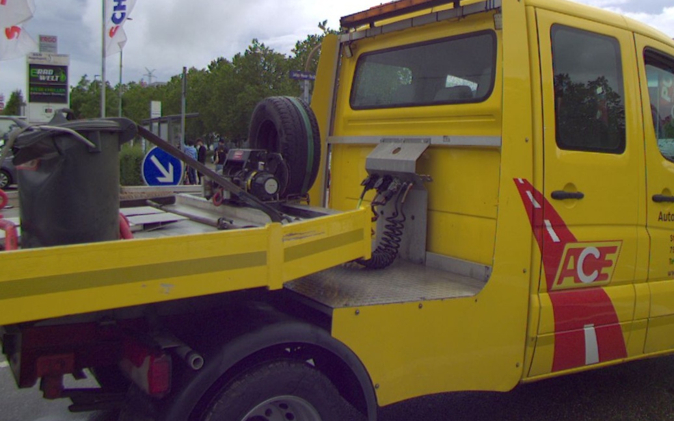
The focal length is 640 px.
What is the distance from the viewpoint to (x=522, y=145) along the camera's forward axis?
317 centimetres

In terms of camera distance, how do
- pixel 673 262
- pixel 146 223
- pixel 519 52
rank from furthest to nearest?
1. pixel 673 262
2. pixel 519 52
3. pixel 146 223

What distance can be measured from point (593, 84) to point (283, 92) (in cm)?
175

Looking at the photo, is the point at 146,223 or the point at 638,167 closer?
the point at 146,223

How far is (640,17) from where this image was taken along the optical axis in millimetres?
3714

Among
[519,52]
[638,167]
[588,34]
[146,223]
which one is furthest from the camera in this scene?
[638,167]

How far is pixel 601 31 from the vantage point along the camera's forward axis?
352cm

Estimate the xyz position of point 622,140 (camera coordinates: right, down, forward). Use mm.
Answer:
(1608, -386, 3606)

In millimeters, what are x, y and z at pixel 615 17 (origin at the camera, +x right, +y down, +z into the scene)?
(1602, -1069, 3628)

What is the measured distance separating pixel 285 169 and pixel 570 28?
1.67 metres

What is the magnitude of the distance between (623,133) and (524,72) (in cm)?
84

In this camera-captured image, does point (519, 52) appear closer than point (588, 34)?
Yes

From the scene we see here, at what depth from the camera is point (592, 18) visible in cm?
351

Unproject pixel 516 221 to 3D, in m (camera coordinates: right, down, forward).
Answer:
(0.88, 0.05, 3.17)

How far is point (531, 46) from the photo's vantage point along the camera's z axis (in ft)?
10.5

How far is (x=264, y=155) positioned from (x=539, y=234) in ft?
4.74

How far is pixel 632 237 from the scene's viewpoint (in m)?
3.69

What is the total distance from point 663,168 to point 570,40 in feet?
3.55

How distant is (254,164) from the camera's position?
324 centimetres

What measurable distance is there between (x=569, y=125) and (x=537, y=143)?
1.28 ft

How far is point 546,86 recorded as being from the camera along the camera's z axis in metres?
3.23

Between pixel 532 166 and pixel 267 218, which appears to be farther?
pixel 532 166

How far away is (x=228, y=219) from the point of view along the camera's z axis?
9.98ft
